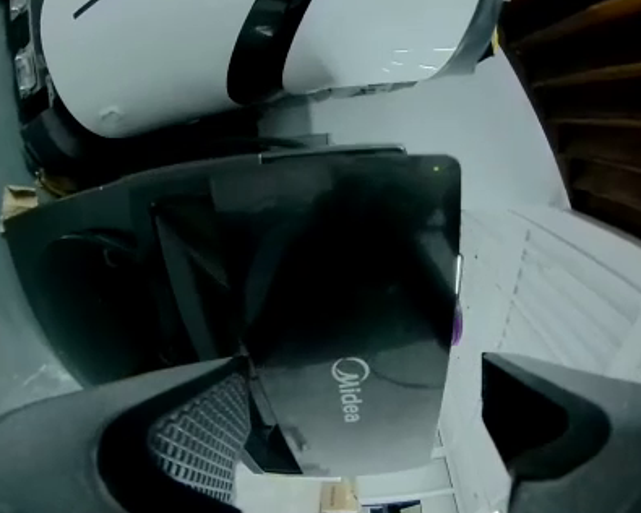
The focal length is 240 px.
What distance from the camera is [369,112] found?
4.703 feet

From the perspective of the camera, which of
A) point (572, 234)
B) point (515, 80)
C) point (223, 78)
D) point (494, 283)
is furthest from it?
point (494, 283)

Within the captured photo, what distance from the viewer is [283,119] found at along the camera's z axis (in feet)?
5.227

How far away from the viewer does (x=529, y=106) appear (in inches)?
42.87

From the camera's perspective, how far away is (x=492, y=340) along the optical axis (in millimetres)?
3088

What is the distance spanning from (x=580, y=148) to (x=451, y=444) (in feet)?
21.131

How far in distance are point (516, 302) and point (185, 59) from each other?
3559mm

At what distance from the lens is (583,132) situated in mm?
867

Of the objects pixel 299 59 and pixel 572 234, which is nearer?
pixel 299 59

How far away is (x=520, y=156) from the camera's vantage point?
4.254 feet

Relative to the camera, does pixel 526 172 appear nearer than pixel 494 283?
Yes

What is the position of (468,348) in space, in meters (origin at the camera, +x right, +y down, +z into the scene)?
(2.739, 1.834, 4.002)

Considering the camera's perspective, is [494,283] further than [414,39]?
Yes

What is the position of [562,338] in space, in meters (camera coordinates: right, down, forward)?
(2.305, 0.883, 1.626)

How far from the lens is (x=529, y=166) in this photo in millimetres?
1309

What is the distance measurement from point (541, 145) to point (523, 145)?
0.153 metres

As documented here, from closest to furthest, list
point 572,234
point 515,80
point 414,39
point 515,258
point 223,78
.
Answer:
point 414,39 < point 223,78 < point 515,80 < point 572,234 < point 515,258

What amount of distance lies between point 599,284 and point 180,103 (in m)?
2.606

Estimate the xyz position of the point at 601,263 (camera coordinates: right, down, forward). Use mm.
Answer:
(1849, 90, 980)

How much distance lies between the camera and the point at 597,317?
3.882ft

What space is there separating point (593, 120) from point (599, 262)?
0.971m

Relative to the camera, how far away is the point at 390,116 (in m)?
1.410

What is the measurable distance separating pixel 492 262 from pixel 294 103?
3346 millimetres
